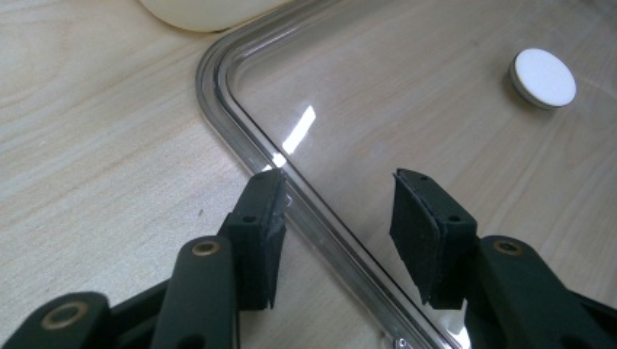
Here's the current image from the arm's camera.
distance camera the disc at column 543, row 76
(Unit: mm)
173

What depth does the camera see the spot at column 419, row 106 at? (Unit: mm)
151

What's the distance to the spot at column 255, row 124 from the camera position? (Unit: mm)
125

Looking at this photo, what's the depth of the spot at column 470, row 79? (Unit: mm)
169

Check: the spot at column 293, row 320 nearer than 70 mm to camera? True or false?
False.

